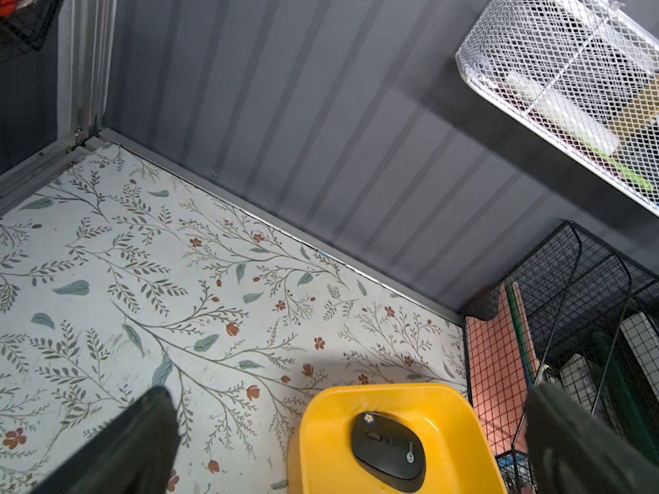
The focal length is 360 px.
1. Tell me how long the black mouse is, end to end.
approx. 9 cm
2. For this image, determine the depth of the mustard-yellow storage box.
approx. 40 cm
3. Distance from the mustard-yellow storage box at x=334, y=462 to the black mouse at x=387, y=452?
approx. 6 cm
